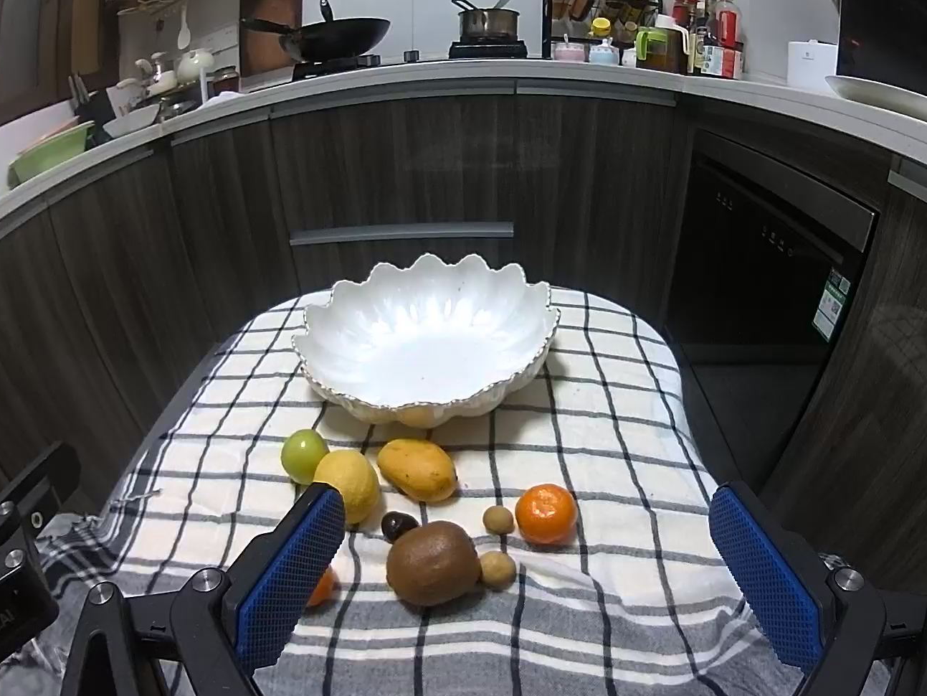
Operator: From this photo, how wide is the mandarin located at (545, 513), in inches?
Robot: 1.8 in
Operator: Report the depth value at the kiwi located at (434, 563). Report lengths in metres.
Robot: 0.250 m
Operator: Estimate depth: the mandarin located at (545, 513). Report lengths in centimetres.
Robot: 30.3 cm
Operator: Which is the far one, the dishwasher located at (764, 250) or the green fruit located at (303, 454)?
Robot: the dishwasher
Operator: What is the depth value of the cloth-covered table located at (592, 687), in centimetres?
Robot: 22.0 cm
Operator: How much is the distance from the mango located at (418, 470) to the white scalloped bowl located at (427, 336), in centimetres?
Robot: 22.9 cm
